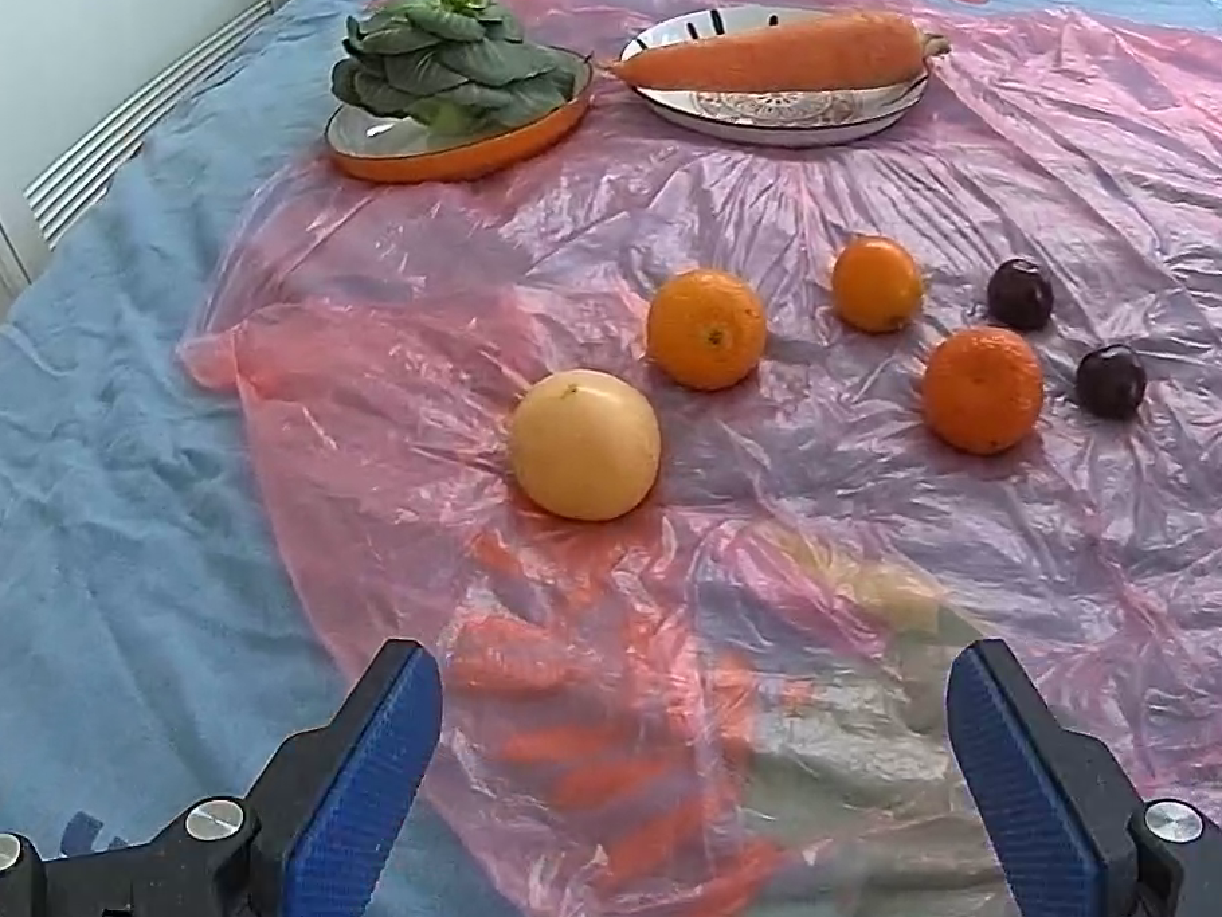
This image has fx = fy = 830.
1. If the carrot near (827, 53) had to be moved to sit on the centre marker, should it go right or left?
left
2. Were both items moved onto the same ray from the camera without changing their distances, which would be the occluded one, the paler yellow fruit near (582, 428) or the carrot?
the carrot
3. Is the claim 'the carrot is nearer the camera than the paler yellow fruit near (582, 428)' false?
yes
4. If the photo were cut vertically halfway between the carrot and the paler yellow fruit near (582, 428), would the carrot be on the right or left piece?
right
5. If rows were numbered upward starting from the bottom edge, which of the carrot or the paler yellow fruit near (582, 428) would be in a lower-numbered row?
the paler yellow fruit
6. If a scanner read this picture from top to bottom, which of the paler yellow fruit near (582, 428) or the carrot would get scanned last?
the paler yellow fruit
